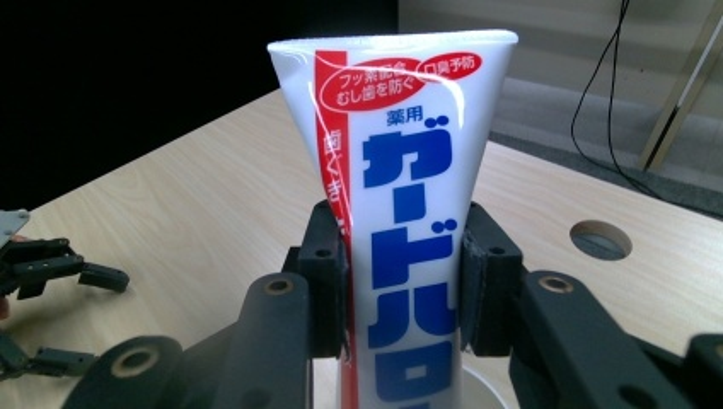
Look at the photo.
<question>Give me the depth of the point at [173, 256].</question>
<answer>Estimated at 39.4 cm.</answer>
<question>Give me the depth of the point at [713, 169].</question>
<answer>Estimated at 126.9 cm.</answer>
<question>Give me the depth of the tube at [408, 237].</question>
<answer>Estimated at 8.5 cm.</answer>
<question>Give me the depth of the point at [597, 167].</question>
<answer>Estimated at 144.9 cm.</answer>
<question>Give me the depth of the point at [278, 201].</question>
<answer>Estimated at 43.9 cm.</answer>
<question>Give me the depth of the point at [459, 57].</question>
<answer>Estimated at 7.9 cm.</answer>
